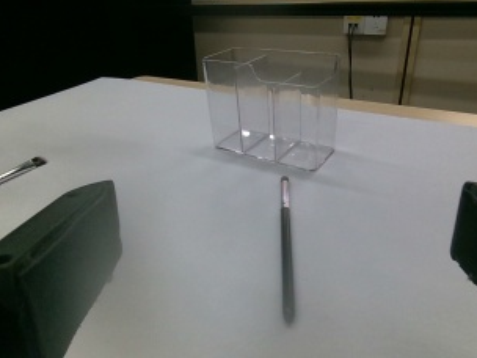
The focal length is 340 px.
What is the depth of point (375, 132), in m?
0.40
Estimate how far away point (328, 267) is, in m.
0.23
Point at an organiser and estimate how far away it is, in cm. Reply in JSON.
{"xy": [272, 109], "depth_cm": 32.1}
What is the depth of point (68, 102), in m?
0.58
